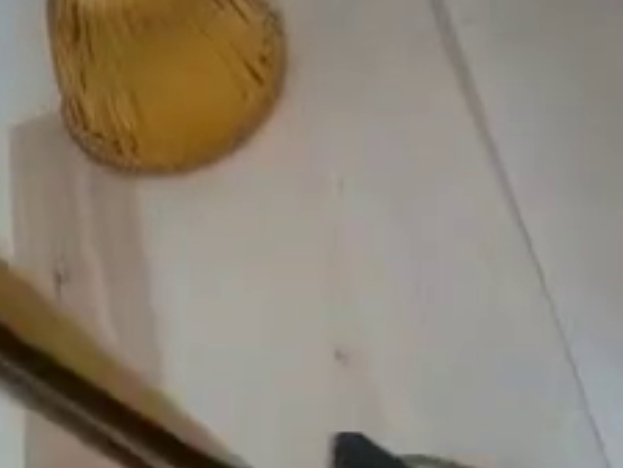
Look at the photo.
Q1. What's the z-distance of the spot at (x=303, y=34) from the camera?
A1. Looks like 26 cm.

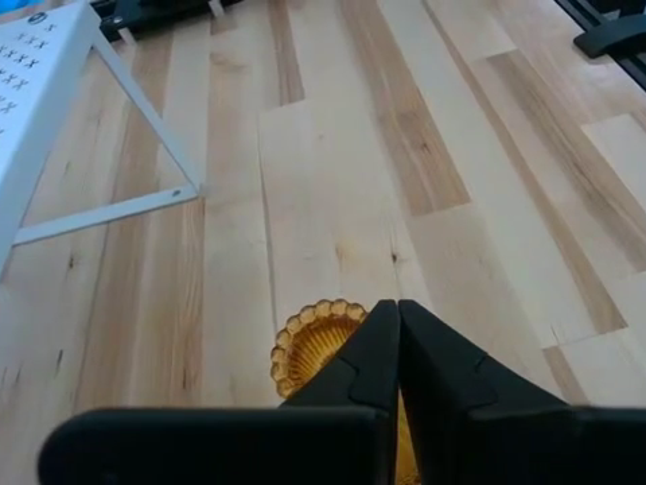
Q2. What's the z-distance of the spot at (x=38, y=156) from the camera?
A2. Looks like 18 cm.

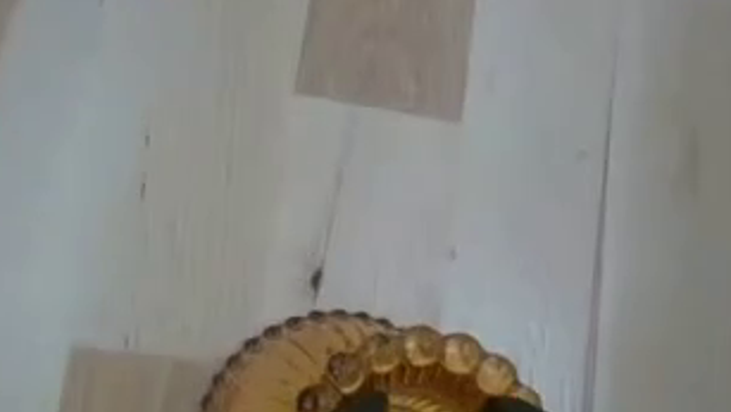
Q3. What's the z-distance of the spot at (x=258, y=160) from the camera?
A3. Looks like 18 cm.

